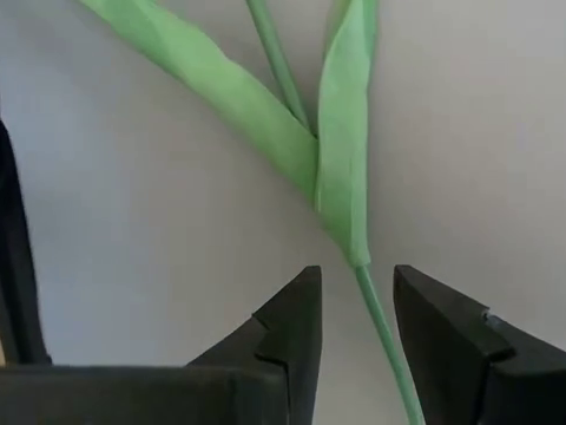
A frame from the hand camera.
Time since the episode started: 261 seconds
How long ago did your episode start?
261 seconds ago

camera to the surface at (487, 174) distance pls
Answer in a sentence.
I'd say 11.1 cm.

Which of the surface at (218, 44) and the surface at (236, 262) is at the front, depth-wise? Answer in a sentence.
It looks like the surface at (218, 44) is nearer.

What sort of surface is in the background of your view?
A plain, pale greyish surface

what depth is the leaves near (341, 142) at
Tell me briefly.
Roughly 10.2 cm.

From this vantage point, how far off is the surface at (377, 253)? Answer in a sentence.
I'd say 12.3 cm.

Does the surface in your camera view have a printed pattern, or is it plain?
The surface is plain, with no printed pattern.

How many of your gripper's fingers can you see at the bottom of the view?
Two gripper fingers are visible at the bottom of the view.

